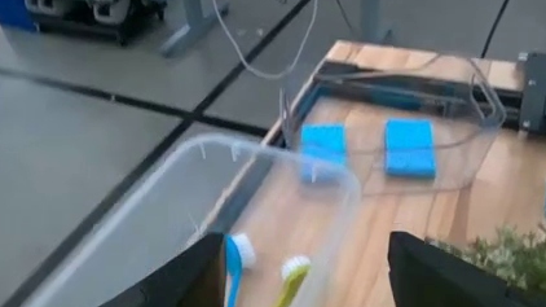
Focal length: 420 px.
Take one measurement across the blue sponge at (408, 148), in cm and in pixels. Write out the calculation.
True size ≈ 5.8 cm
Edges: (386, 148), (432, 148)
Size in pixels = 432 - 386 = 46 px
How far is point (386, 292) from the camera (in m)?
0.45
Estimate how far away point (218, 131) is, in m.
2.06
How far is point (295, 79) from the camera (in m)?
2.30
